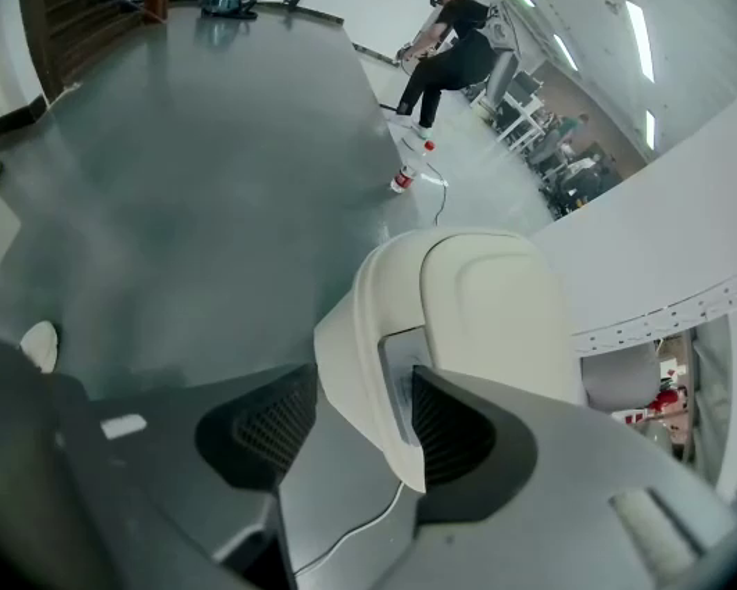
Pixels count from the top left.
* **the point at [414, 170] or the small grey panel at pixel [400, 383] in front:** The small grey panel at pixel [400, 383].
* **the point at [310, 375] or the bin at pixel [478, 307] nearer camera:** The point at [310, 375].
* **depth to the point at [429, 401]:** 9.9 cm.
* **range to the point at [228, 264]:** 43.1 cm.
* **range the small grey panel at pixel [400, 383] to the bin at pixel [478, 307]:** 7.4 cm.
